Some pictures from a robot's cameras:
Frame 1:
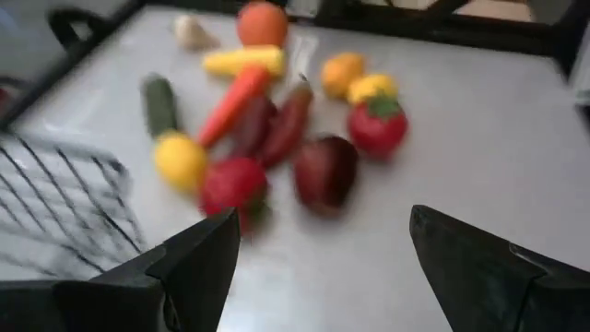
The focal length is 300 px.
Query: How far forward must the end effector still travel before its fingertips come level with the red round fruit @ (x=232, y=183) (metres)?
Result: 0.135 meters
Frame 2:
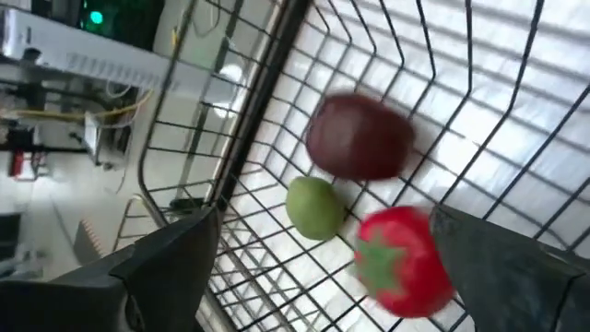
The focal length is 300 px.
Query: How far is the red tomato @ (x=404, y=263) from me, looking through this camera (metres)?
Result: 0.171 meters
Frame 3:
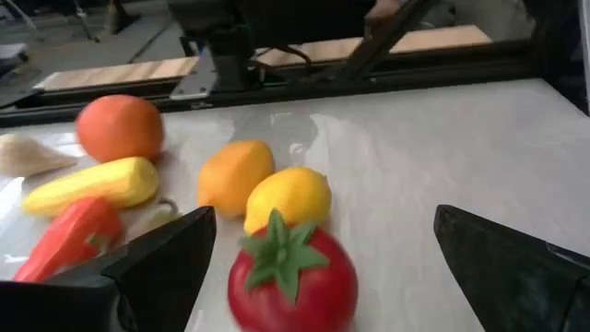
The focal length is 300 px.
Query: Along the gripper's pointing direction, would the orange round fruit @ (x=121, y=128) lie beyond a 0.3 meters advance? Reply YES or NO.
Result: NO
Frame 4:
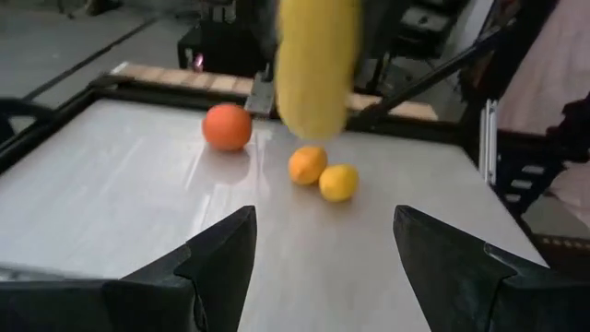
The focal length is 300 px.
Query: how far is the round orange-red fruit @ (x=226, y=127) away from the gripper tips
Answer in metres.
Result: 0.367 meters
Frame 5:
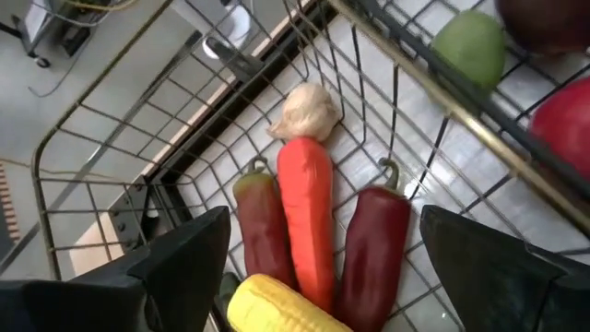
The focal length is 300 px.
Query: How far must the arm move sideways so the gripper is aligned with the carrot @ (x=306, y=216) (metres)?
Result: left 0.004 meters
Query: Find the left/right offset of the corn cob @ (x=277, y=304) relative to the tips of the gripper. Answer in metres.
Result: left 0.023 meters
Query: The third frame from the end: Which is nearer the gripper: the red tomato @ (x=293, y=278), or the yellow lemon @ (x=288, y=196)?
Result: the red tomato
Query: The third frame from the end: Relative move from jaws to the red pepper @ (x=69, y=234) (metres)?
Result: left 0.168 meters, down 0.057 meters, forward 0.079 meters
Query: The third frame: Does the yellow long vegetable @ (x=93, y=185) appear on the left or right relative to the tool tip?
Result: left
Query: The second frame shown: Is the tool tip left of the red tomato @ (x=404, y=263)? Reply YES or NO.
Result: YES
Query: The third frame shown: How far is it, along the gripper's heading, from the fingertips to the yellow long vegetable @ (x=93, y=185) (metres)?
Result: 0.127 meters
